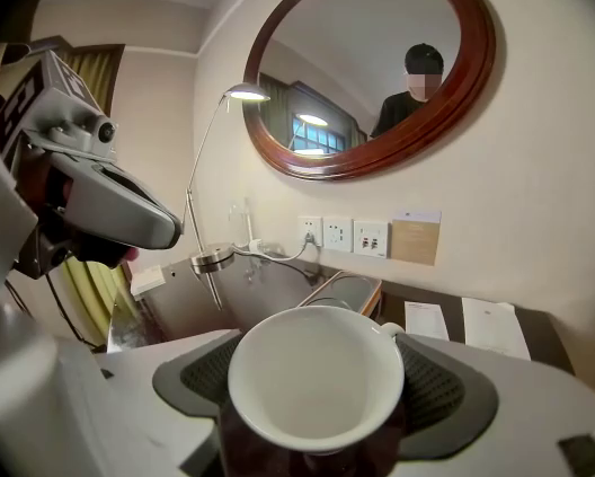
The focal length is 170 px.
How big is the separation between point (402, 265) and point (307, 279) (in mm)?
240

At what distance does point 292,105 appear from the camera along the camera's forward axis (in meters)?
0.443

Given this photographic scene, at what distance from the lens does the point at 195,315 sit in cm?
32.3

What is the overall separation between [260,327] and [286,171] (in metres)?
0.480

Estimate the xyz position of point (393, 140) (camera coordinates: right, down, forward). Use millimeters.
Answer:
(185, -198, 278)

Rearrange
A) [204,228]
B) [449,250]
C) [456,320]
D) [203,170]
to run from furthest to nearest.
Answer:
[204,228], [203,170], [449,250], [456,320]

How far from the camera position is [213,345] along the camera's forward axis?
6.7 centimetres

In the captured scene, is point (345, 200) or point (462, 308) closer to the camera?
point (462, 308)

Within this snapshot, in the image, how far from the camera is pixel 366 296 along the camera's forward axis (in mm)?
264

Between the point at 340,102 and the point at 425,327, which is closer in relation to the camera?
the point at 425,327

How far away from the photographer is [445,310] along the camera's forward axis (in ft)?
0.744

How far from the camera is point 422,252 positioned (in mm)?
305

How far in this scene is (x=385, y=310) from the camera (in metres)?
0.272

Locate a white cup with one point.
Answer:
(316, 378)

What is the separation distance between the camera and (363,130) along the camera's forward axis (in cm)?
32.4

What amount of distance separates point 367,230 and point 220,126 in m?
0.908

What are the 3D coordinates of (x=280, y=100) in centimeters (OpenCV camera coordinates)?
(-6.6, -44.5, 47.2)

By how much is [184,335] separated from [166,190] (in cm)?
113.5
